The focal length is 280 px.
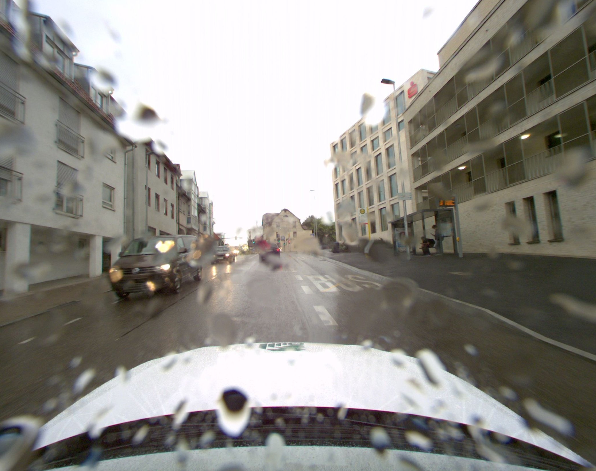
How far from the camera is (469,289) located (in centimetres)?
749

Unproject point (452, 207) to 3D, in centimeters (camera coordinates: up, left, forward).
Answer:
(154, -859, 1643)

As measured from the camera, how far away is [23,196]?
9.09m

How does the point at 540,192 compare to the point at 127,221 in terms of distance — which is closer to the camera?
the point at 540,192

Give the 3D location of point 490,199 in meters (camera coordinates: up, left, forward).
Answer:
(1.94, -10.57, 16.32)

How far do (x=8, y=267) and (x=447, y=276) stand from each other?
16233mm

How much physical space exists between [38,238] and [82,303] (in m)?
6.57

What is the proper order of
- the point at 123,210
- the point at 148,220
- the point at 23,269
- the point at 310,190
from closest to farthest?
the point at 23,269 < the point at 123,210 < the point at 148,220 < the point at 310,190

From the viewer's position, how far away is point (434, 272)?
1086 centimetres

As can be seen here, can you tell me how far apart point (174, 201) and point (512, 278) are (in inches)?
1002

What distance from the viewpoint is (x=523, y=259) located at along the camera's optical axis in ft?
39.4

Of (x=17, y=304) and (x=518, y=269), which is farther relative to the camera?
(x=518, y=269)

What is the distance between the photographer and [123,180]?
633 inches

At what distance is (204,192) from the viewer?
41.4m

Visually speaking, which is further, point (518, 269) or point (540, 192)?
point (540, 192)

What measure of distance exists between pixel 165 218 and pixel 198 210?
13.7m

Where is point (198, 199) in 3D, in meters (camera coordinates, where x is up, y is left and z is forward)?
(5.11, 14.47, 39.15)

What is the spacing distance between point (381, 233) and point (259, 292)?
33711mm

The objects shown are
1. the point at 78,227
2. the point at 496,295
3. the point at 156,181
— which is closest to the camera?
the point at 496,295

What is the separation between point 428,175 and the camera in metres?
22.1

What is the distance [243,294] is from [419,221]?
19.7 m

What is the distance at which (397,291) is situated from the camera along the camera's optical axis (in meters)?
8.34

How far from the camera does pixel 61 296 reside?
8.53 metres
